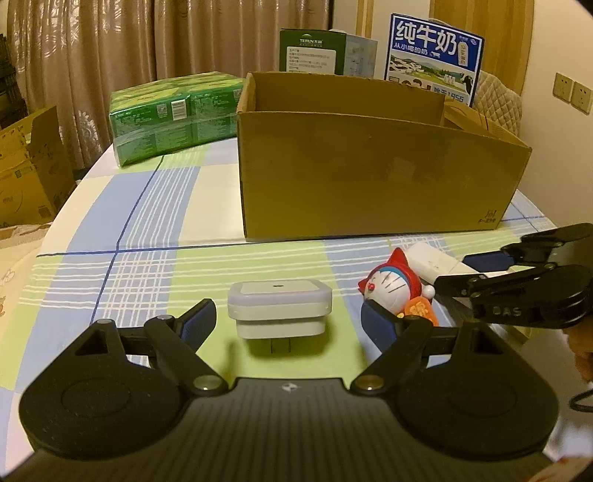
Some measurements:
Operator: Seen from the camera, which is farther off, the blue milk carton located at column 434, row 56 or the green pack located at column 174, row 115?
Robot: blue milk carton
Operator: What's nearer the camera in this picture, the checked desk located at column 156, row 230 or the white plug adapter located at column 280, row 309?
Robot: white plug adapter
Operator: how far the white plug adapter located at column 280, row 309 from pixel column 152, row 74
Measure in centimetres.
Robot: 143
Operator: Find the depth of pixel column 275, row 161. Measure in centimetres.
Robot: 22
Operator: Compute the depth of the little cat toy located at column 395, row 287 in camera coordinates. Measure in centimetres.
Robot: 18
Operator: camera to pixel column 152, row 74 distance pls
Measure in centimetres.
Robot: 109
